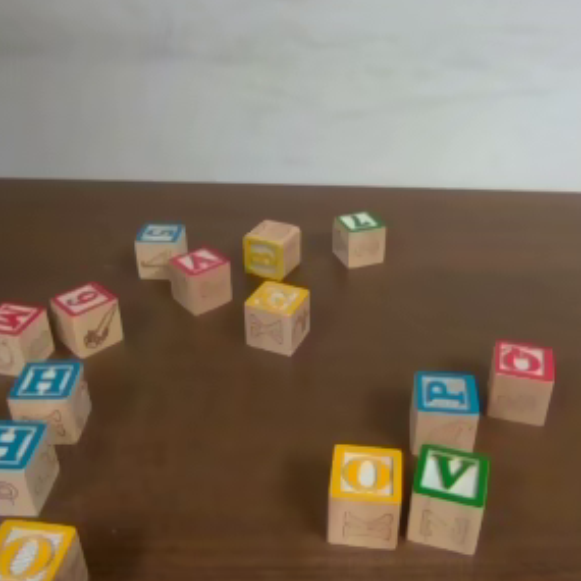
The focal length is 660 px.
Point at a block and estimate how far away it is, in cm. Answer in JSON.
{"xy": [363, 526], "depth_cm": 27.7}
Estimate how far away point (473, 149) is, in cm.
60.2
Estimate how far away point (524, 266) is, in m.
0.498
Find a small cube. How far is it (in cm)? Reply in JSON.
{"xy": [11, 335], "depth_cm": 36.2}
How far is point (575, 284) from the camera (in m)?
0.475
